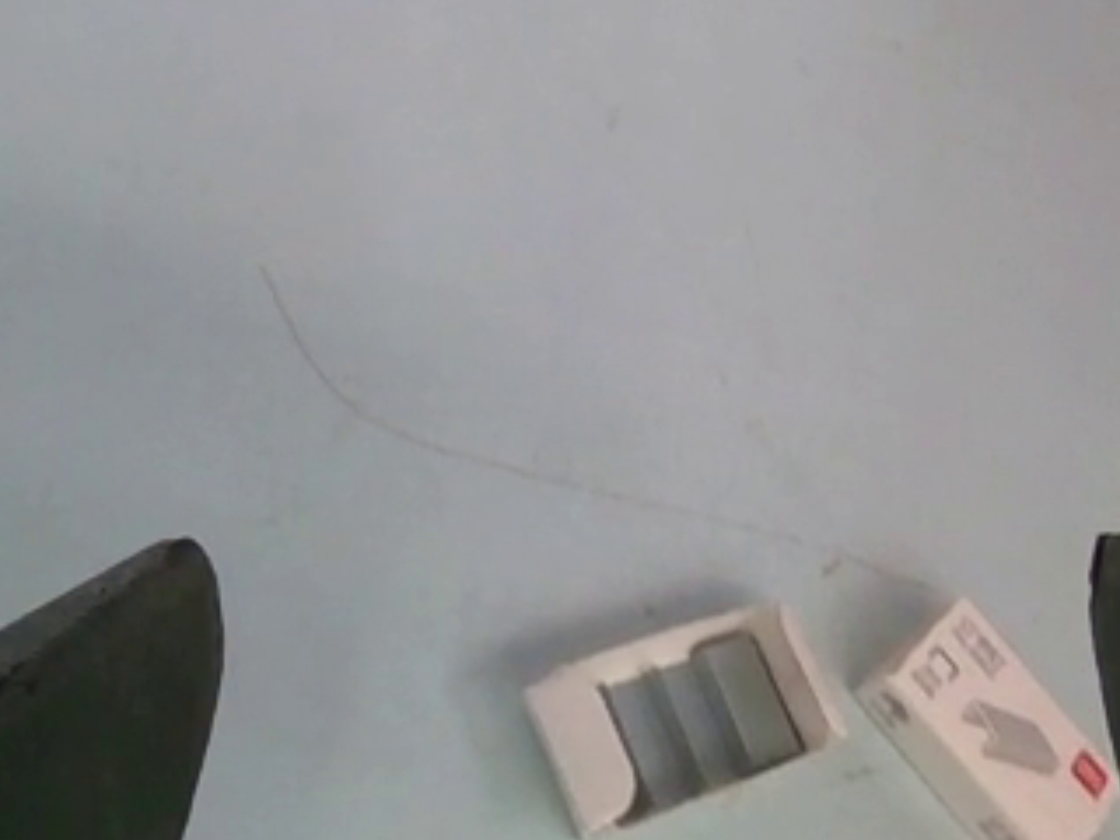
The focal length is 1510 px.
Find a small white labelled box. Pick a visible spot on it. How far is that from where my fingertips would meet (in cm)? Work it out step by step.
Where the fingertips would meet: pixel (653, 577), depth ≈ 14.9 cm
Small white labelled box: pixel (964, 708), depth ≈ 31.4 cm
Ahead = object depth − fingertip depth = 31.4 − 14.9 = 16.5 cm
Right of the fingertips ≈ 6.3 cm
Down from the fingertips ≈ 4.7 cm
Distance = √(ahead² + right² + down²) = √(16.5² + 6.3² + 4.7²) = 18.3 cm
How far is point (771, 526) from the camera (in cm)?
33.9
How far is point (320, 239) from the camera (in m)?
0.321
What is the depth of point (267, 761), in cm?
26.1
